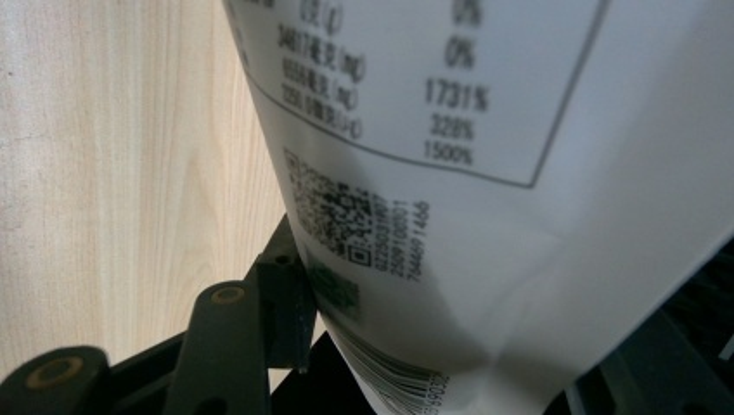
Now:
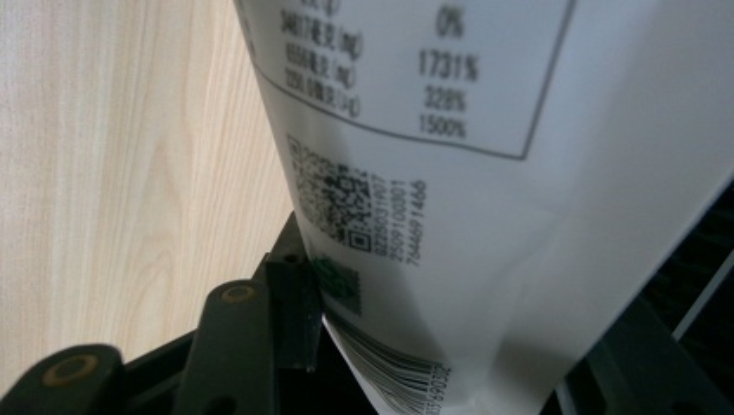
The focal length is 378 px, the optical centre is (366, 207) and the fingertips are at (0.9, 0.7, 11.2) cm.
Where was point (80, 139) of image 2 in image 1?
[116, 161]
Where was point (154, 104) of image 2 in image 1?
[184, 120]
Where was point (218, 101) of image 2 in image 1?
[245, 111]
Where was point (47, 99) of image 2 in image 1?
[83, 125]
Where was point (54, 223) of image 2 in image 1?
[99, 244]
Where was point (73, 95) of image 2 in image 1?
[106, 120]
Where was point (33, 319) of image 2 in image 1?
[88, 336]
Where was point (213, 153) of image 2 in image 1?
[244, 163]
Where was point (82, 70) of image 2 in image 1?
[112, 93]
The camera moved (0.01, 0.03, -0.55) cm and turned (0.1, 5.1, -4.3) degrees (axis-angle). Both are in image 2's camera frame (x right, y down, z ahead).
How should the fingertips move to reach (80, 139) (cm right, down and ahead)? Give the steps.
Match in image 1: (116, 161)
Lens distortion: small, but the parallax is too slight for a reliable depth
Estimated depth ~ 16.1 cm
Right of the camera = (x - centre x) * depth / focal length = (80 - 366) * 16.1 / 378 = -12.2 cm
Down from the camera = (y - centre y) * depth / focal length = (139 - 207) * 16.1 / 378 = -2.9 cm
Offset = (right, down, depth) - fingertips = (-12.2, -2.9, 16.1) - (0.9, 0.7, 11.2) = (-13.1, -3.6, 4.9) cm
Between the fingers? no
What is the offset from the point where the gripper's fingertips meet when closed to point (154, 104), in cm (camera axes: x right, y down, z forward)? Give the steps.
Match in image 1: (184, 120)
Lens distortion: small
With the camera's turn undone = (184, 120) rotated by (-0.1, -5.1, 4.3) degrees = (148, 101)
Shift in x = 148 - 154 = -6 px, too small to triangulate
Estimated depth ~ 19.0 cm
Right of the camera = (x - centre x) * depth / focal length = (154 - 366) * 19.0 / 378 = -10.7 cm
Down from the camera = (y - centre y) * depth / focal length = (104 - 207) * 19.0 / 378 = -5.2 cm
Offset = (right, down, depth) - fingertips = (-10.7, -5.2, 19.0) - (0.9, 0.7, 11.2) = (-11.6, -5.9, 7.8) cm
Between the fingers? no
